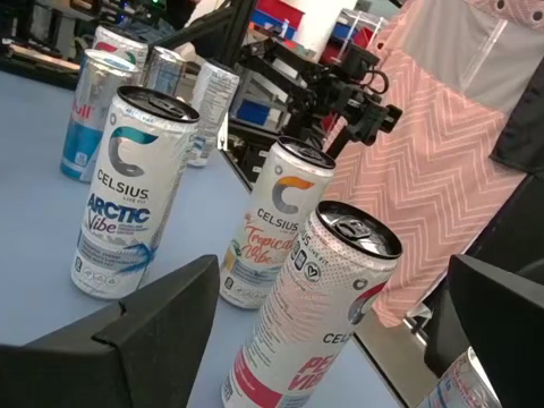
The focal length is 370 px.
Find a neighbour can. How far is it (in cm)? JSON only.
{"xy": [338, 268], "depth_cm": 19.1}
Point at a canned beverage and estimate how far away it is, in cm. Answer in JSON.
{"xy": [150, 132], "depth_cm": 23.1}
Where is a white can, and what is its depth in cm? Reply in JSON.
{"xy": [218, 81], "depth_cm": 56.4}
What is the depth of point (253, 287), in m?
0.337
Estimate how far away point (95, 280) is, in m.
0.278
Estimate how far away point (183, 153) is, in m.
0.254
